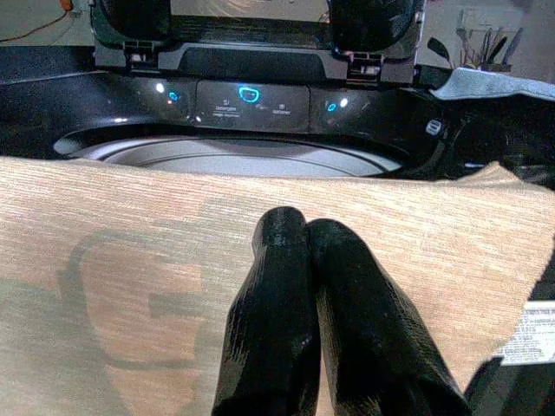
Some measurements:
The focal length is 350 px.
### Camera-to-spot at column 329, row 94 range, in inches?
Somewhere near 22.1 in.

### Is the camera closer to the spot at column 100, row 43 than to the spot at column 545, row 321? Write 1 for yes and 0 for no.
0

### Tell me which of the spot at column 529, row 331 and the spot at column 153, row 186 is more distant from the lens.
The spot at column 529, row 331 is the more distant one.

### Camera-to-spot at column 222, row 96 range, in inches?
The camera is 22.8 in from the spot at column 222, row 96.

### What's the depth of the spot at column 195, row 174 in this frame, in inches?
Roughly 6.6 in.

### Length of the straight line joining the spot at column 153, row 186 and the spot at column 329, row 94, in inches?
Estimated: 17.7 in.

